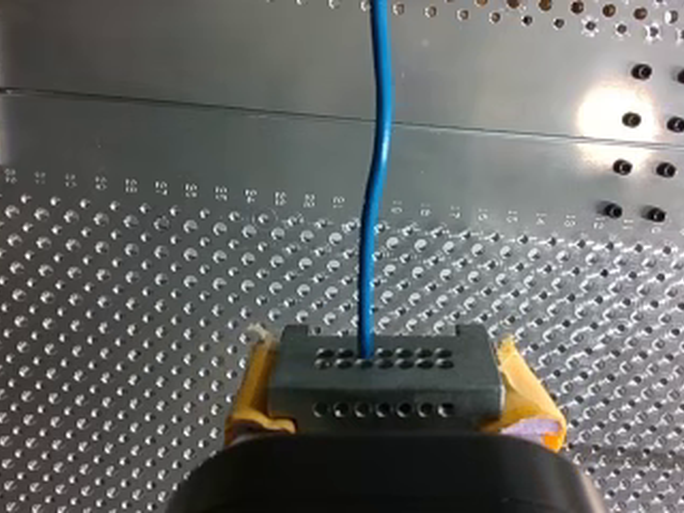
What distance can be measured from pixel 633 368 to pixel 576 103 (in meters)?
0.200

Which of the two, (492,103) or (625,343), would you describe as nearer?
(492,103)

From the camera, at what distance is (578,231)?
439 mm

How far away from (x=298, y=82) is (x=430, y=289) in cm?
16.8

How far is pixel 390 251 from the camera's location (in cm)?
44.9

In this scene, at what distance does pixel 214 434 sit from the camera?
0.498 metres

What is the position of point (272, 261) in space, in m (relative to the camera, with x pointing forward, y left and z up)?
(0.457, 0.049, -0.004)

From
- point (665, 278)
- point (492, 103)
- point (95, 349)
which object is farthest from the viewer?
point (95, 349)

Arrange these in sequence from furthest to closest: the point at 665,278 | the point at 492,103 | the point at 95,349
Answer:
1. the point at 95,349
2. the point at 665,278
3. the point at 492,103

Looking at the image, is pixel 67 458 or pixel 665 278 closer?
pixel 665 278

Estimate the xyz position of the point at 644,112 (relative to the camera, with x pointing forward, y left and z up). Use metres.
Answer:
(0.415, -0.197, 0.094)

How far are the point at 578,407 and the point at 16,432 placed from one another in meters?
0.429

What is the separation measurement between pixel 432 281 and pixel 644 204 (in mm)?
153

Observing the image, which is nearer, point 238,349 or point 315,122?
point 315,122

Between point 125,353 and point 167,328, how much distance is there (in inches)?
1.52

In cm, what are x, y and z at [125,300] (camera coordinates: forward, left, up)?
(46.7, 15.4, -3.1)

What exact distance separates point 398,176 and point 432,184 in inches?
0.94

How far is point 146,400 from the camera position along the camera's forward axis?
489mm

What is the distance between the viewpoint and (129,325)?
1.551 feet

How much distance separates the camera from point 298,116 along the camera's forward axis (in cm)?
42.8

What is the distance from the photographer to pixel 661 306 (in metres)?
0.452

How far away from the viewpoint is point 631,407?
1.564 feet

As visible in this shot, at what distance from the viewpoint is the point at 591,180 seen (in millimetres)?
429
